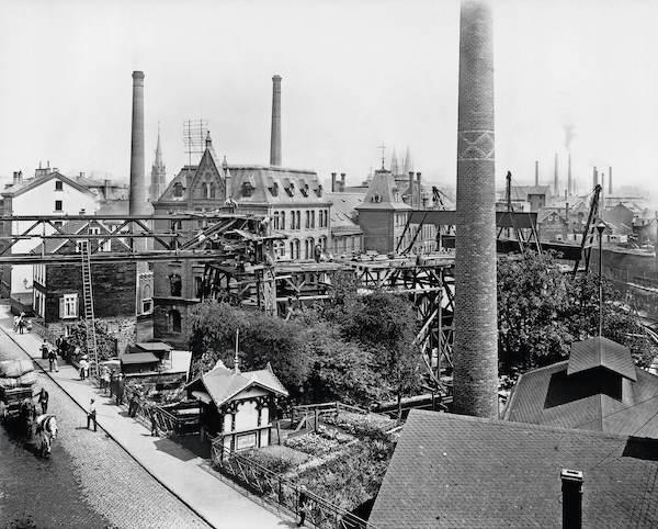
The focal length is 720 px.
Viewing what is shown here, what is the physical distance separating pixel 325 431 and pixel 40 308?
30443 mm

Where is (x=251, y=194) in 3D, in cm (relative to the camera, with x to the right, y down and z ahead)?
(-556, -501, 5156)

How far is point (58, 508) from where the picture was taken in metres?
15.3

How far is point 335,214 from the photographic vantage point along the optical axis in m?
68.0

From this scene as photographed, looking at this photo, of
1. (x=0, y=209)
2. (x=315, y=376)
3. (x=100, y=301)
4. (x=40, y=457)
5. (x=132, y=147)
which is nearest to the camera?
(x=40, y=457)

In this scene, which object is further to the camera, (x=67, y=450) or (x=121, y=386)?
(x=121, y=386)

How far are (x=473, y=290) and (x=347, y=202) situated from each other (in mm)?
54912

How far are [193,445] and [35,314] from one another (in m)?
31.1

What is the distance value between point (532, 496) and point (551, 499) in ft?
0.99

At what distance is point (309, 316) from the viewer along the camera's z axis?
2594 centimetres

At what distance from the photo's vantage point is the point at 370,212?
69.7 m

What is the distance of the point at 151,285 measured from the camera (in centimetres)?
4931

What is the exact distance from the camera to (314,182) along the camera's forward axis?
58719mm

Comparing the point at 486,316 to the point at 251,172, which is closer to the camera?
the point at 486,316

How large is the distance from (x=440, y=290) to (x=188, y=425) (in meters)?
13.9

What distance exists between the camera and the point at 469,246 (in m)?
20.6

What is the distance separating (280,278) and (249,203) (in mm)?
24135

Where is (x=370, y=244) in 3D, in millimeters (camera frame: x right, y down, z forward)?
(3992, -1969, 69625)

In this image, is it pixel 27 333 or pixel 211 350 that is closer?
pixel 211 350

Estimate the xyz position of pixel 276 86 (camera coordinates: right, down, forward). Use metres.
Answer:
(-4.36, -14.90, 59.97)

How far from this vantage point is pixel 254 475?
55.1 feet

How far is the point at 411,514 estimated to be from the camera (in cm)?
1188

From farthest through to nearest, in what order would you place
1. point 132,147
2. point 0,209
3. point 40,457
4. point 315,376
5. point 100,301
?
point 0,209
point 132,147
point 100,301
point 315,376
point 40,457
